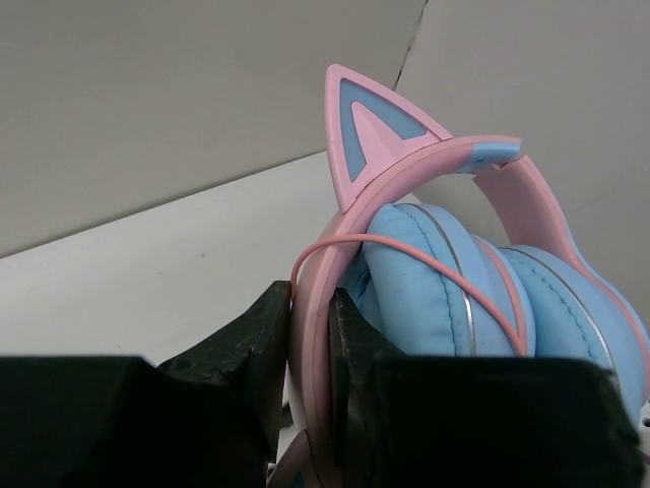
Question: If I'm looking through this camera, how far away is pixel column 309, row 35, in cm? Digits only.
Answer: 70.1

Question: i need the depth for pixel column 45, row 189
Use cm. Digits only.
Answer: 61.4

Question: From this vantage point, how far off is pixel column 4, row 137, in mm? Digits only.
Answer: 522

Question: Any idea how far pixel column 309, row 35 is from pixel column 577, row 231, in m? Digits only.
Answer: 0.619

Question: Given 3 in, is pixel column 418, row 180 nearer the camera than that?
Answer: No

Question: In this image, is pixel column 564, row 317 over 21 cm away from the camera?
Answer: No

